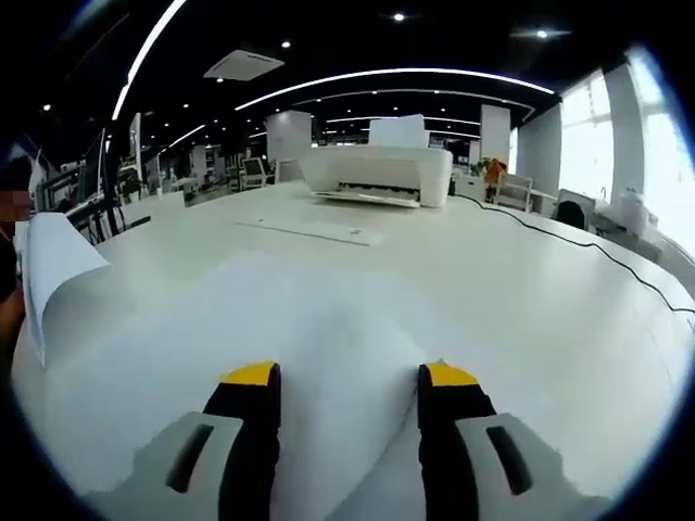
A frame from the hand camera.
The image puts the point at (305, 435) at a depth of 83 mm.
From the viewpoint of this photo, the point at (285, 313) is 177 mm away.
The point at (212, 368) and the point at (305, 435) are 77 mm apart.
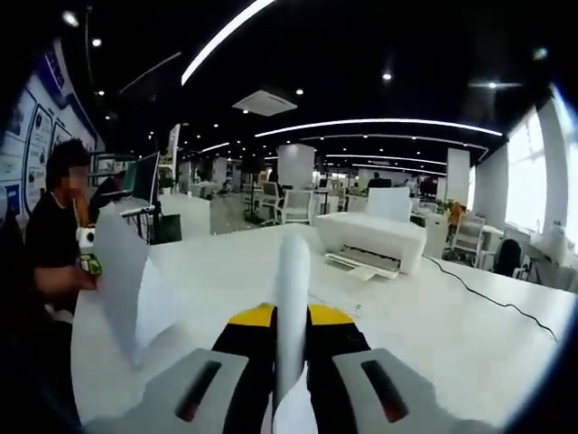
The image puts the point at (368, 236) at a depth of 635 mm.
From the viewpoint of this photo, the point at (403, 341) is 269 mm away.
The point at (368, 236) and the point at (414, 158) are 5857 mm apart.
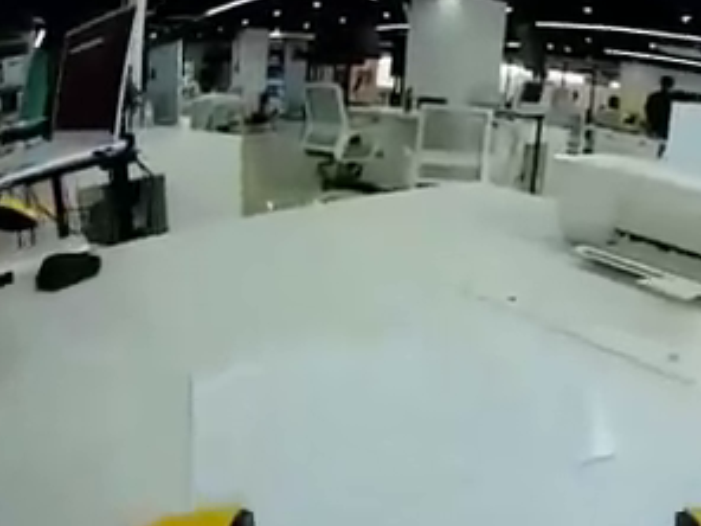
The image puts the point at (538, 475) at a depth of 302 mm.
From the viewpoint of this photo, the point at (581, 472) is 297 mm away.
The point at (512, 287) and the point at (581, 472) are 427 mm apart.
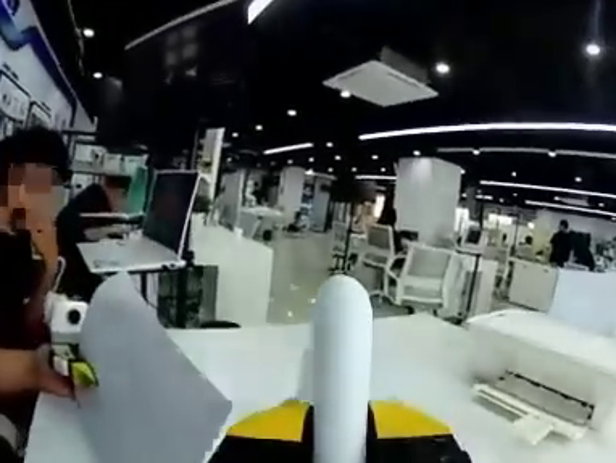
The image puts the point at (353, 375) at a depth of 97 mm.
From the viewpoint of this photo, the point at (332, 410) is 86 mm away.
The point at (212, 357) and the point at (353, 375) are 500 mm apart.
